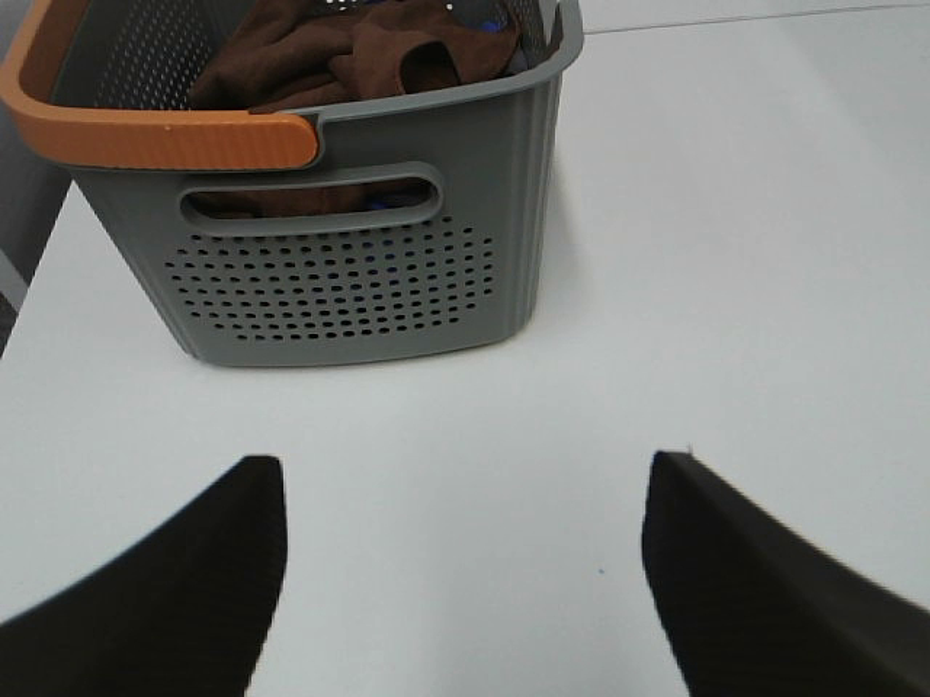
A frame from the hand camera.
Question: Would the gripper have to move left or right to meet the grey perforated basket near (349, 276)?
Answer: Left, judging by the image.

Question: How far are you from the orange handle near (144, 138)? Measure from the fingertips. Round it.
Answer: 25 centimetres from the fingertips.

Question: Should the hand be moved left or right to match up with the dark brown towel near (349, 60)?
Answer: Left, judging by the image.

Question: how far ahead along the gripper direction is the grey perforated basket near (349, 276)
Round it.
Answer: I'd say 26 centimetres.

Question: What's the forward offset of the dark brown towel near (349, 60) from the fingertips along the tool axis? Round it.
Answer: 34 centimetres ahead.

